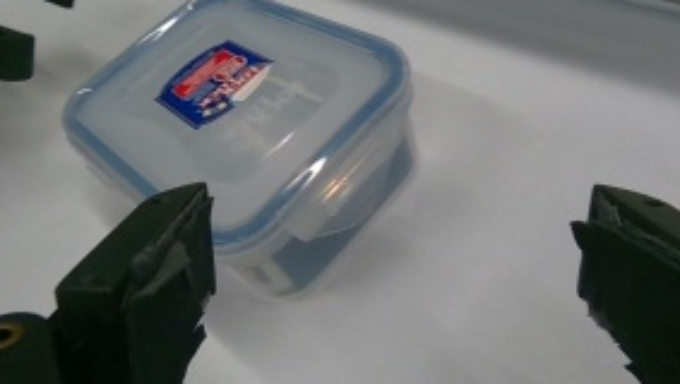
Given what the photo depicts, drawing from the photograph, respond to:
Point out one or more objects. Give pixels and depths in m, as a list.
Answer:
- container (241, 128): 0.169 m

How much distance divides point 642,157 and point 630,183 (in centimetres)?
1.2

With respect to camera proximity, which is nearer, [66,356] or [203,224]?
[66,356]

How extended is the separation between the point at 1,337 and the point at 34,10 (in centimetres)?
39.8

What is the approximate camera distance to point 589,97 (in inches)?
7.83

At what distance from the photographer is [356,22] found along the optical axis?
0.27 m

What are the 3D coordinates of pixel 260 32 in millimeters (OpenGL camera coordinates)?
(-30, 61, -199)

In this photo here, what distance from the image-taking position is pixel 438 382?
0.514ft

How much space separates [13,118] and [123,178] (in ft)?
0.61

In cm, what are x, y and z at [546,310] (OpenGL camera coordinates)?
(6.3, -3.6, -15.9)

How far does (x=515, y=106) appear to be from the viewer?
0.679ft

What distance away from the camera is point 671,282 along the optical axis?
0.07 m

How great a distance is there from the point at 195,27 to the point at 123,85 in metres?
0.04

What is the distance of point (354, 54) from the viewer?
0.579 feet

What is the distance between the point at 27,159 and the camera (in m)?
0.28

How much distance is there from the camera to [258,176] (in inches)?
6.14

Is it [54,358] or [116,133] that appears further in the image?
[116,133]

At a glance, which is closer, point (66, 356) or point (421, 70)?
point (66, 356)
